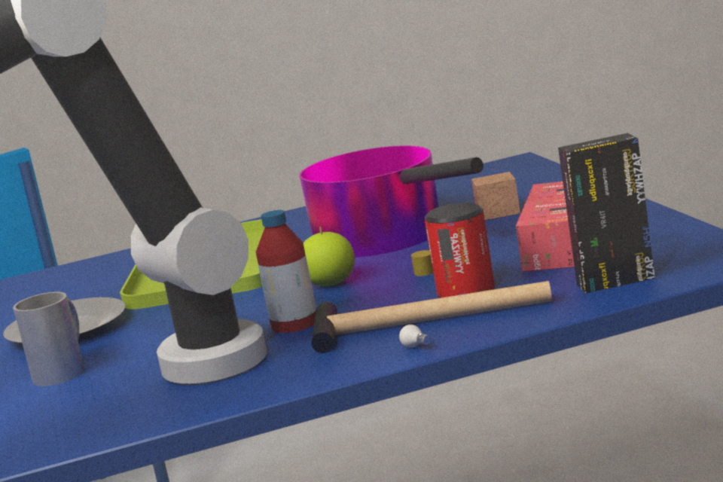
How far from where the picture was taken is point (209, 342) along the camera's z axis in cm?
155.5

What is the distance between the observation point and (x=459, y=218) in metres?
1.630

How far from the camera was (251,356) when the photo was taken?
5.111 ft

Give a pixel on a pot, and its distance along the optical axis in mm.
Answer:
(379, 199), 1898 mm

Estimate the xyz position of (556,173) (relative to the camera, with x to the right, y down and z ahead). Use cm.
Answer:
(32.1, -11.1, 218.8)

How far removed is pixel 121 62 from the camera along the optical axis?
4.543 m

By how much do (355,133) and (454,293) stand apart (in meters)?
2.867

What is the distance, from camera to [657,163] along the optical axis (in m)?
4.360

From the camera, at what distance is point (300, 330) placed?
65.49 inches

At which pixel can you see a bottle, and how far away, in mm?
(285, 276), 1645 mm

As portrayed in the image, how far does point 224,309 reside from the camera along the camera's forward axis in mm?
1557

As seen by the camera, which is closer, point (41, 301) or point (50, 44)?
point (50, 44)

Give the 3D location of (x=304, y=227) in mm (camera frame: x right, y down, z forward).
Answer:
(-92, -22, 2143)

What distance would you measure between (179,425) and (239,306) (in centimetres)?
38.3

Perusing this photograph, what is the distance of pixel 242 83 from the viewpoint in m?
4.498

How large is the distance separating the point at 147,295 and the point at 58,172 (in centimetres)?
295.3

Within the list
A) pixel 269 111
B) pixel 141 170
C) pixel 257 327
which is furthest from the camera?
pixel 269 111

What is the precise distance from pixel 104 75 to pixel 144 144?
89 millimetres

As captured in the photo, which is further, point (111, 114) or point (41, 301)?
point (41, 301)
